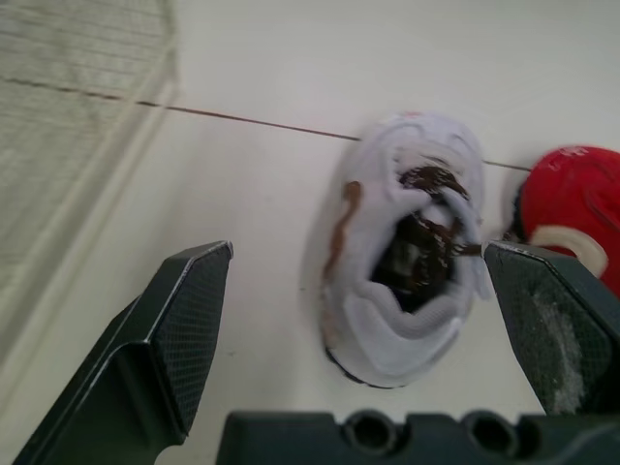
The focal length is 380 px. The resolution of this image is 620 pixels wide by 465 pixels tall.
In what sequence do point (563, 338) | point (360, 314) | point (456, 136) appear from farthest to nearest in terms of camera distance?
point (456, 136), point (360, 314), point (563, 338)

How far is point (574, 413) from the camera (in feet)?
0.21

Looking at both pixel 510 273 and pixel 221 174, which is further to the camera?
pixel 221 174

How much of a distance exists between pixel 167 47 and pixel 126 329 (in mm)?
209

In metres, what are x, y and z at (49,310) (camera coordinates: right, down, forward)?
(-0.117, 0.035, 0.166)

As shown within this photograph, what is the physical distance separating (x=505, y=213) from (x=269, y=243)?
0.14 metres

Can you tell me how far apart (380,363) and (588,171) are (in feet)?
0.61

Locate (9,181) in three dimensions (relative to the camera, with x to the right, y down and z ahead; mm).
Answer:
(-155, -26, 190)

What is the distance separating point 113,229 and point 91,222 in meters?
0.01

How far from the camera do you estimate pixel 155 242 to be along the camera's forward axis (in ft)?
0.63

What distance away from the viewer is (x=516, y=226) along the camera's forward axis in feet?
0.73

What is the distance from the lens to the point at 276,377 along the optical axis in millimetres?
165

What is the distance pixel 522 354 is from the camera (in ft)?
0.27

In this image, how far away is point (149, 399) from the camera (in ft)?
0.21

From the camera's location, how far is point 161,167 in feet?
0.70

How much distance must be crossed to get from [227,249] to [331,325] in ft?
0.27

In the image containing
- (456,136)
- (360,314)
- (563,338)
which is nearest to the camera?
(563,338)

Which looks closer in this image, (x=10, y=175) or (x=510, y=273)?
(x=510, y=273)

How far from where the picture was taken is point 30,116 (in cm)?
21.0

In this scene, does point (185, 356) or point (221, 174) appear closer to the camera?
point (185, 356)

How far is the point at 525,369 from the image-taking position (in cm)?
8.0

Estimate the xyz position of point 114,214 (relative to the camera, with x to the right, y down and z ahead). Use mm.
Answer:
(-103, -10, 195)

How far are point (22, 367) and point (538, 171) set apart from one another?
28.8cm
